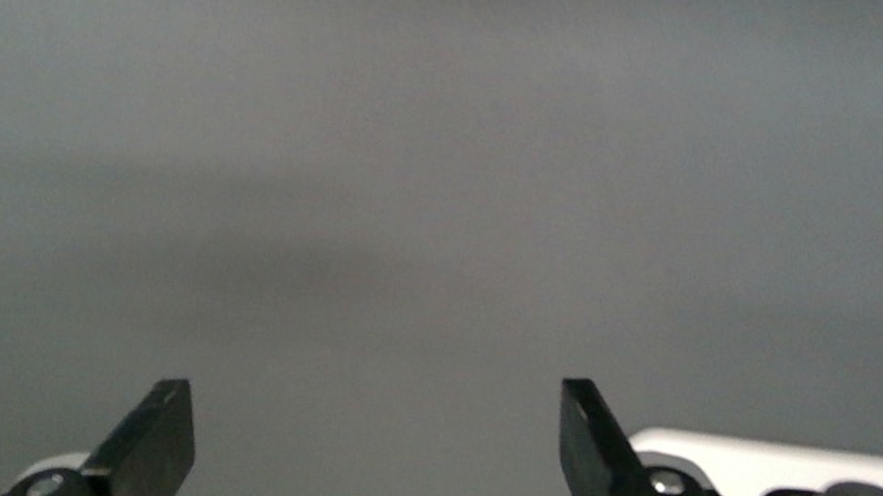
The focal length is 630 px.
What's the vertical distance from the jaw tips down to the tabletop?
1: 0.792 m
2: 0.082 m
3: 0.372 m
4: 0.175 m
3: 0.372 m
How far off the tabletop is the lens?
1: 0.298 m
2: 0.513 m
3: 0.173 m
2: 0.513 m
